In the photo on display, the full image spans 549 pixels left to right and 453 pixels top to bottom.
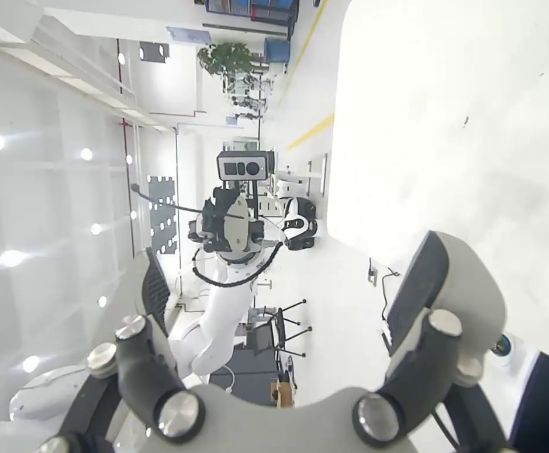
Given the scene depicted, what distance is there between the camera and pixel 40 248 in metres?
4.827

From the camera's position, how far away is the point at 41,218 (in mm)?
4904

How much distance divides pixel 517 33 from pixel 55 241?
663.7cm

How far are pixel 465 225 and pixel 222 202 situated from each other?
0.270m

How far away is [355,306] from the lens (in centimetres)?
211.4

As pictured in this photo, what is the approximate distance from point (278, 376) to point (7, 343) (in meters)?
4.345

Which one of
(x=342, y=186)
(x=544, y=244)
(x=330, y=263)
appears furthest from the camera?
(x=330, y=263)

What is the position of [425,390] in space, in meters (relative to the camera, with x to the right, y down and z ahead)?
(0.036, 0.039, 0.060)

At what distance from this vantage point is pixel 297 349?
3875 mm

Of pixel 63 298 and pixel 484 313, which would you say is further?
pixel 63 298

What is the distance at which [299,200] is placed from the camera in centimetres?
328.9

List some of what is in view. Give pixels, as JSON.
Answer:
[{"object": "tie", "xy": [164, 203]}]

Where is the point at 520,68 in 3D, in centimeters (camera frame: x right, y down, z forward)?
(22.6, -14.5, 23.6)

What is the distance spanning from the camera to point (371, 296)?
184.0cm

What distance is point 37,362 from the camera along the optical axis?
459.6cm

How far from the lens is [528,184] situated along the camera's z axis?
0.739ft

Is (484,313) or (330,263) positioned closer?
(484,313)

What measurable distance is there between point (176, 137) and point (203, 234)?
8127mm
